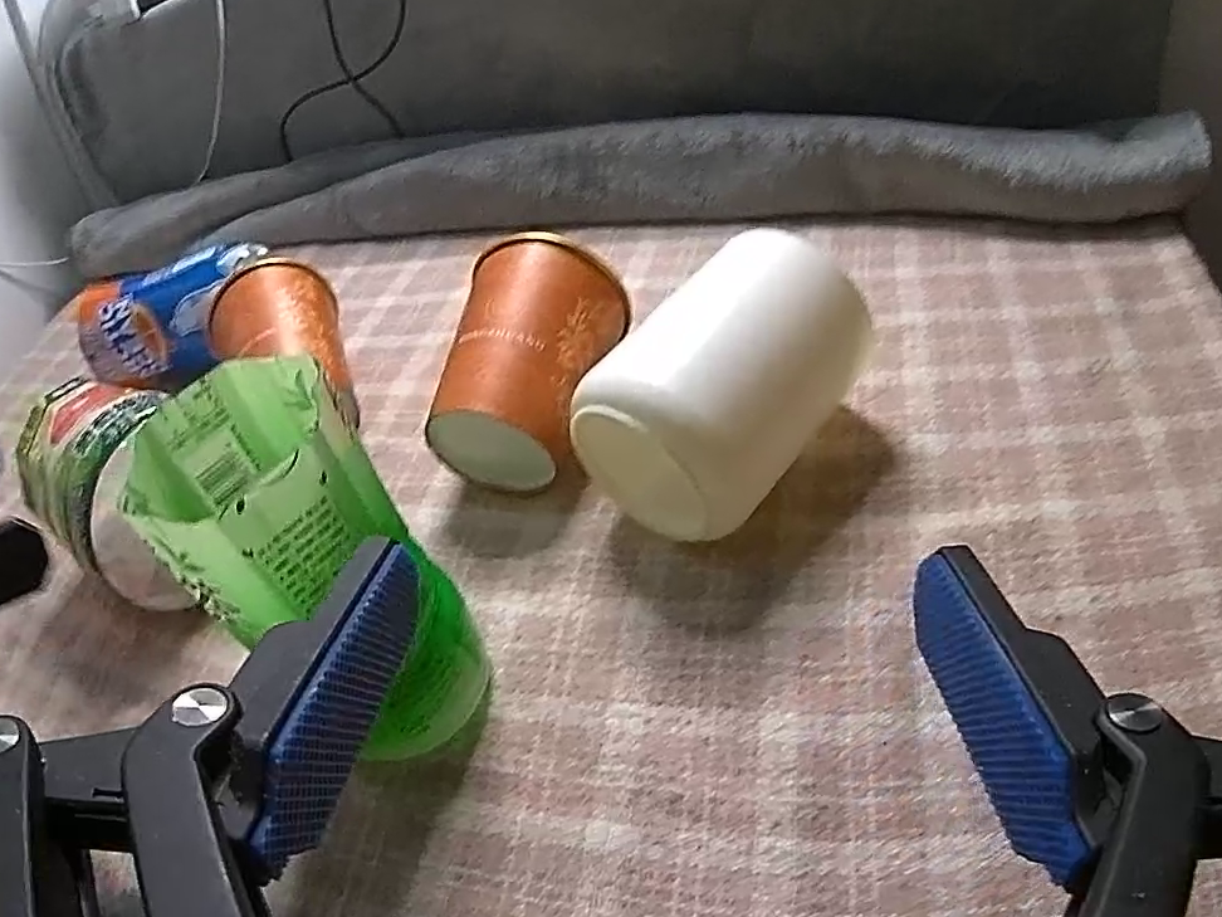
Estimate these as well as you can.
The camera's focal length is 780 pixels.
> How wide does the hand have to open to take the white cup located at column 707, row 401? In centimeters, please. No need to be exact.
7 cm
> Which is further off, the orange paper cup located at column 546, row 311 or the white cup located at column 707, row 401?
The orange paper cup
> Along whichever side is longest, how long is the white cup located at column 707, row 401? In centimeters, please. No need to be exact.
11 cm
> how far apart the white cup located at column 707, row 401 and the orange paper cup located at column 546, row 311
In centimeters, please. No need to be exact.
9 cm
